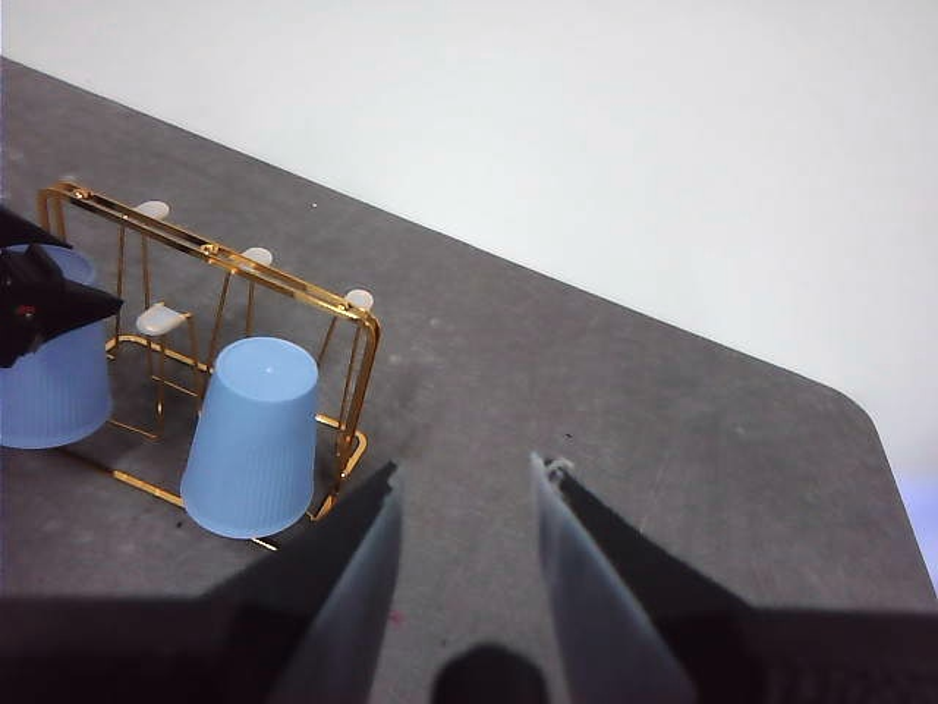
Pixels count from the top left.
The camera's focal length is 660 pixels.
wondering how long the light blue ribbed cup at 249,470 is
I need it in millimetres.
I'd guess 124 mm.
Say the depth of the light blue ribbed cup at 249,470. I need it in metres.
Maybe 0.378 m.
